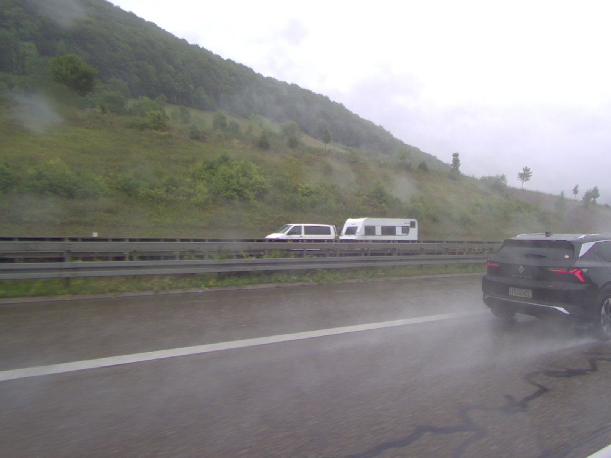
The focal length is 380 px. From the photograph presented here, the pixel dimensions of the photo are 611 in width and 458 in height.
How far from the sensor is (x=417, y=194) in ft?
190

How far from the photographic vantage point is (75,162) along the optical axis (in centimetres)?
3695

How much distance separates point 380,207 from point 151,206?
81.1 ft

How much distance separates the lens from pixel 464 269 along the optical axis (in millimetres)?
4881

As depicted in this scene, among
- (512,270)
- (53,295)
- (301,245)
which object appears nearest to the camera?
(512,270)

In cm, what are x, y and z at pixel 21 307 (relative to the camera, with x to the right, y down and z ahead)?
(-576, 154, 803)

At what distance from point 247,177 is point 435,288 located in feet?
119

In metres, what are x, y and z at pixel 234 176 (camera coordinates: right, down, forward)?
(-7.00, -5.01, 37.98)

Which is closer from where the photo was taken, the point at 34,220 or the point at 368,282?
the point at 368,282

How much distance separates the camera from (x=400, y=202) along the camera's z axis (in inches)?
1810

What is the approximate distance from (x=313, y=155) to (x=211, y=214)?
29456mm

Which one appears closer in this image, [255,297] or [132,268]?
[132,268]

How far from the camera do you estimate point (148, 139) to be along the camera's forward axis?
4673 cm

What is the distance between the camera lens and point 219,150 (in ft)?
139

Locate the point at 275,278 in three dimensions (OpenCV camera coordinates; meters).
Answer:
(-0.83, 1.31, 10.54)

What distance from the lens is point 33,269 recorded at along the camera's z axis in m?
8.12

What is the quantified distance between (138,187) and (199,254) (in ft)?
81.2

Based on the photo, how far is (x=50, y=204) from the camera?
1127 inches

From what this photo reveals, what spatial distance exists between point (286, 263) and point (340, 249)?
11.9 feet

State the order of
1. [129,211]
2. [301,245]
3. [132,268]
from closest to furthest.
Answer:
1. [132,268]
2. [301,245]
3. [129,211]

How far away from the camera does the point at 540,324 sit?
14.0 feet

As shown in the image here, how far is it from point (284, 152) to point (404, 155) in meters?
29.8
